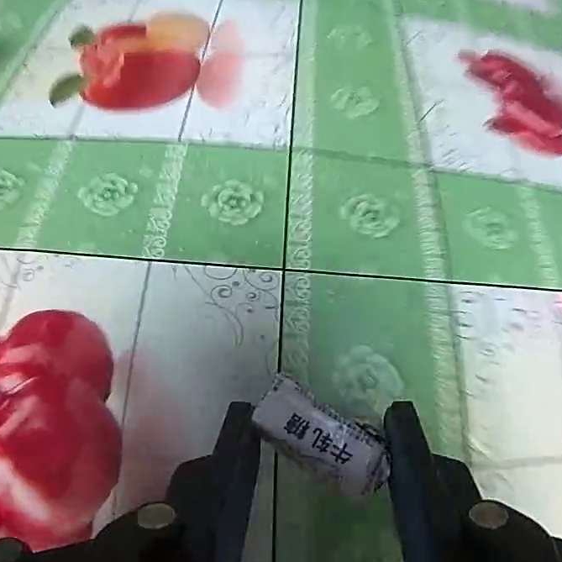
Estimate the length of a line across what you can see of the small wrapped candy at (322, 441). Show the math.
Real size ≈ 1.5 cm
Endpoints: (306, 467), (339, 415)
Size in pixels = √((339 − 306)² + (467 − 415)²) = 62 px
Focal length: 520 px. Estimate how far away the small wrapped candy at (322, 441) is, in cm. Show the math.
Depth = focal length × real size ÷ size in pixels = 520 × 1.5 ÷ 62 = 12.6 cm
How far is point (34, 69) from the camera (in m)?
0.216
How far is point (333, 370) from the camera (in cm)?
16.3
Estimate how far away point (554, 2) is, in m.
0.353
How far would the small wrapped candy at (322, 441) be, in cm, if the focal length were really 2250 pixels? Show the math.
Depth = focal length × real size ÷ size in pixels = 2250 × 1.5 ÷ 62 = 54.4 cm
